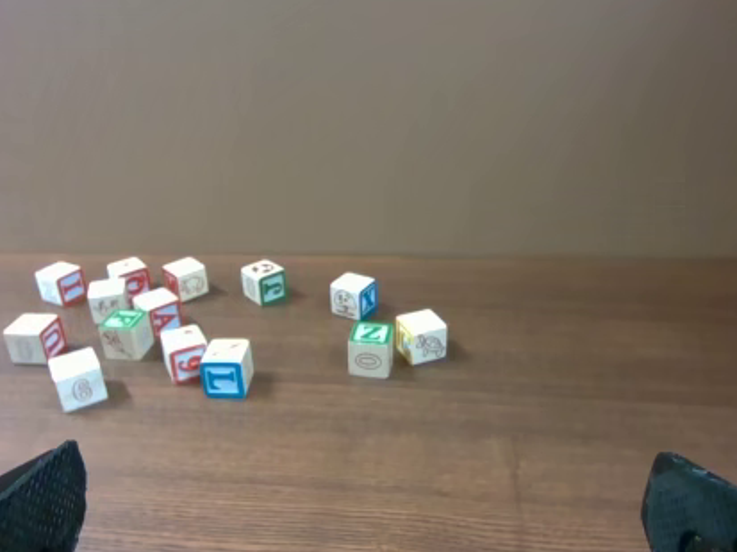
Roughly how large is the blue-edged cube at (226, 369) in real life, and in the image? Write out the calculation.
Physical size ≈ 4.1 cm
Edges: (226, 340), (226, 397)
Size in the image = 397 - 340 = 57 px
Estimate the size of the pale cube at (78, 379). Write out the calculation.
Physical size ≈ 3.8 cm
Edges: (69, 352), (86, 403)
Size in the image = sqrt((86 - 69)^2 + (403 - 352)^2) = 54 px
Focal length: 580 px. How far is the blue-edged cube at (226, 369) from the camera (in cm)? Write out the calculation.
Distance = focal length * physical size / size in the image = 580 * 4.1 / 57 = 41.7 cm
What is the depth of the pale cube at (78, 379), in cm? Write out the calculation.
Distance = focal length * physical size / size in the image = 580 * 3.8 / 54 = 40.8 cm
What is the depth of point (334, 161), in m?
0.602
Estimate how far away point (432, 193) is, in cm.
61.1
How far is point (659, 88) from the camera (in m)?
0.549
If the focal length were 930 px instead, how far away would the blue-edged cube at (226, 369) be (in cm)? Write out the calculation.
Distance = focal length * physical size / size in the image = 930 * 4.1 / 57 = 66.9 cm
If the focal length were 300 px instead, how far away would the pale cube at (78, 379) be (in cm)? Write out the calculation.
Distance = focal length * physical size / size in the image = 300 * 3.8 / 54 = 21.1 cm
